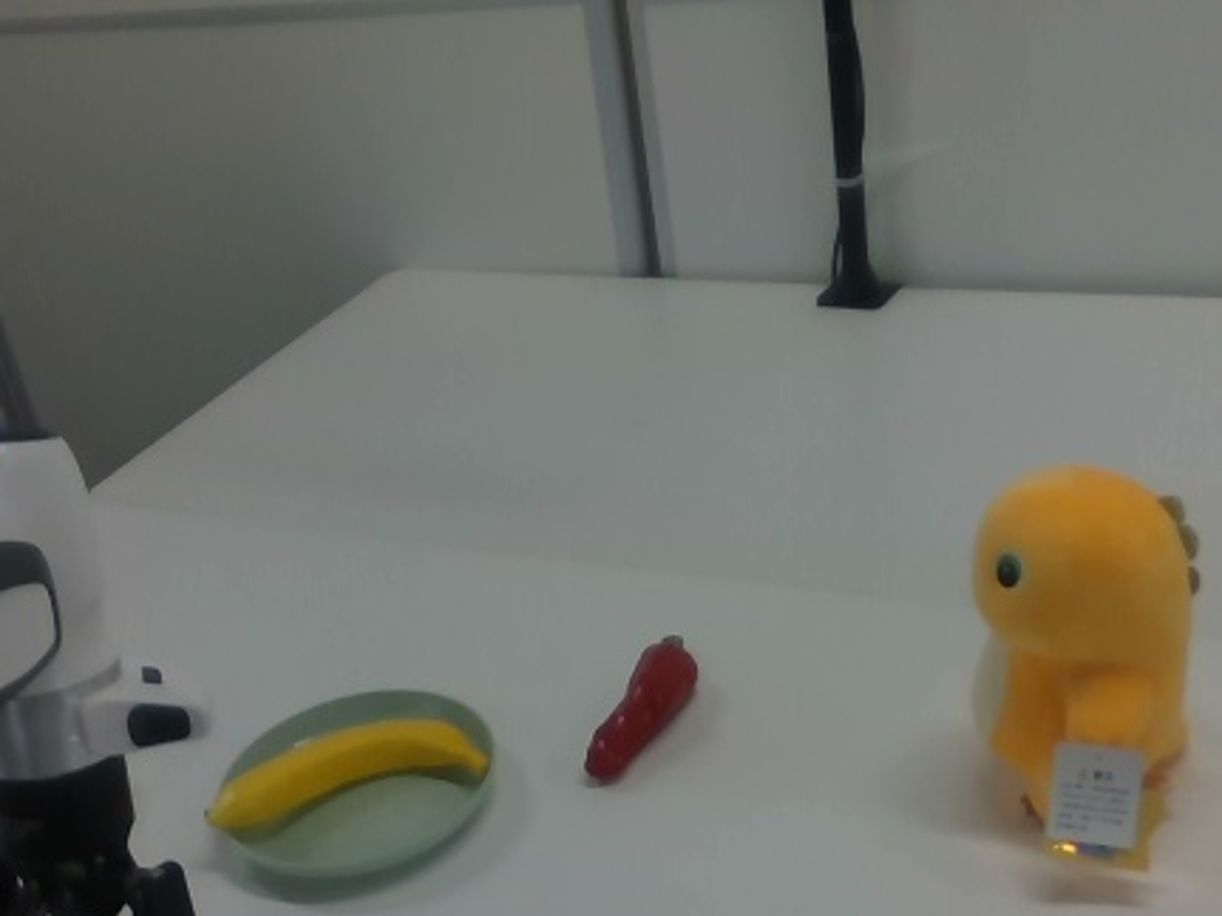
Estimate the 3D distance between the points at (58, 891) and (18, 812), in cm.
6.0
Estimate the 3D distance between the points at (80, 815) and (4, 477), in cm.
19.1
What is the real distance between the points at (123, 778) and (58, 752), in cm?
5.7
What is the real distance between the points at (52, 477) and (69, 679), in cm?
10.6
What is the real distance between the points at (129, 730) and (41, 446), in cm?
15.7
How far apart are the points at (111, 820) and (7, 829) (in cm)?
5.4
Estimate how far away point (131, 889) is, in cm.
92.9
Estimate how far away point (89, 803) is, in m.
0.92
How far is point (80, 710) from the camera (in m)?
0.89
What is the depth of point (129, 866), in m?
0.95
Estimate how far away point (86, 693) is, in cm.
89.7
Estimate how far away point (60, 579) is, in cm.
87.0
